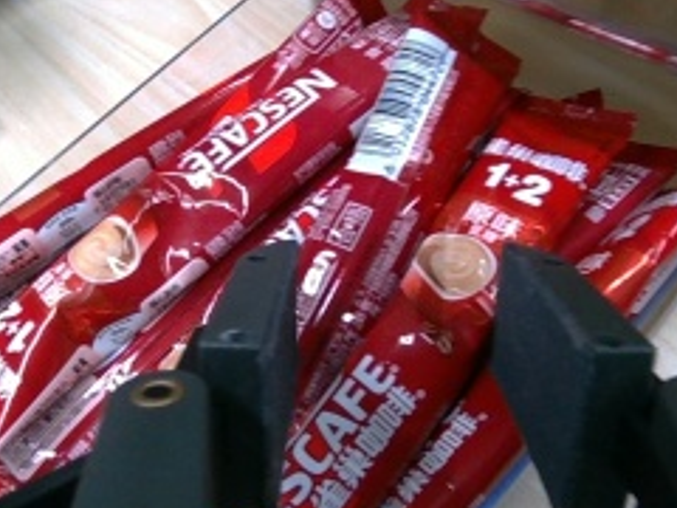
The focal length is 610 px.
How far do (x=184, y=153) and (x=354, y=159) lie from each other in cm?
4.0

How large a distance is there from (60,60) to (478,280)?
0.783 ft

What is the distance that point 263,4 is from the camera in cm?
28.2

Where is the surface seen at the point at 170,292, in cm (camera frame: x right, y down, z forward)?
(-3.6, 0.8, 13.1)

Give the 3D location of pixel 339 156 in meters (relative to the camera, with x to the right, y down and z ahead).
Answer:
(0.000, -0.022, 0.140)

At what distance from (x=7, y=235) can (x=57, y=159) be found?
11.6cm

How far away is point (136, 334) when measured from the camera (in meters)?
0.131

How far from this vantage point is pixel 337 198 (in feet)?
0.407

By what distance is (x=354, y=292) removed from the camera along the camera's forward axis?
0.116 metres

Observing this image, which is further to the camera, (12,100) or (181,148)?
(12,100)

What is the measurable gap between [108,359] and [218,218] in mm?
38

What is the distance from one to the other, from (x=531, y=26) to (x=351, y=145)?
4.6 centimetres

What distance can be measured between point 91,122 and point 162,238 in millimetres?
144

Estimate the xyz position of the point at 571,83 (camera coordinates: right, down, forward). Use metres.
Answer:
(0.050, -0.037, 0.132)

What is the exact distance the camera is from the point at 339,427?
96 millimetres

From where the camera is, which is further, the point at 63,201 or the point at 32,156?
the point at 32,156

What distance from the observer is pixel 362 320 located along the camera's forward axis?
0.116m

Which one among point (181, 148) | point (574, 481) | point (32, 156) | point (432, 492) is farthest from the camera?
point (32, 156)

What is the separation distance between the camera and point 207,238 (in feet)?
0.433

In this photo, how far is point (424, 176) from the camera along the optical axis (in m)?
0.124

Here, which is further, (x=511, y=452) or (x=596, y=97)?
(x=596, y=97)

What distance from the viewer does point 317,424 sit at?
0.097 meters

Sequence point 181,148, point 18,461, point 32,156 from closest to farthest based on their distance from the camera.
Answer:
1. point 18,461
2. point 181,148
3. point 32,156
